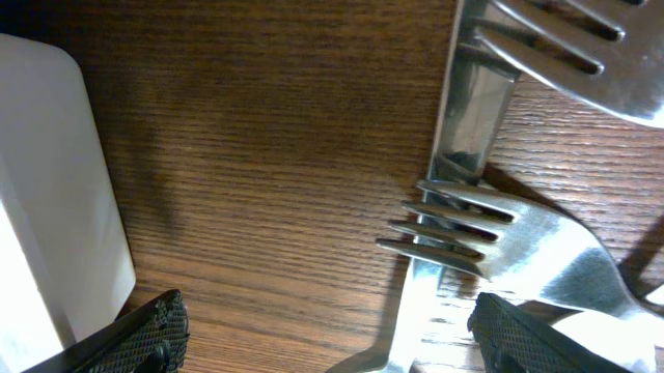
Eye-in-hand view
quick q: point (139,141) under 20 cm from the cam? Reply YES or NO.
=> YES
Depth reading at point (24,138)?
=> 7.2 cm
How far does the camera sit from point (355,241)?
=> 10.2 cm
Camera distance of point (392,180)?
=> 9.2 cm
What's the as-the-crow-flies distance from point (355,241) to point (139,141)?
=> 7.1 cm
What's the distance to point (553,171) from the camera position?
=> 8.4 cm
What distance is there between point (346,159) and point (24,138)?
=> 7.3 cm
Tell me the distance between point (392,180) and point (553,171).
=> 4.0 cm
